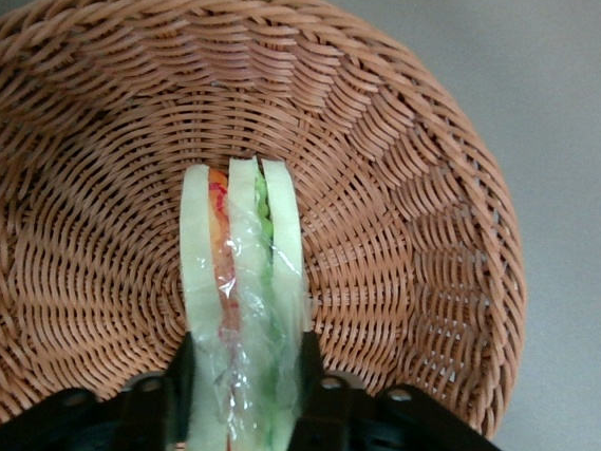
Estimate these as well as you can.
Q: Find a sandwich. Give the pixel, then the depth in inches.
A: 242,301, 6.4 inches
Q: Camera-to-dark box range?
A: I'd need a view that shows the dark box, and this one doesn't.
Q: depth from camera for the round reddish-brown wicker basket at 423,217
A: ~8.1 inches
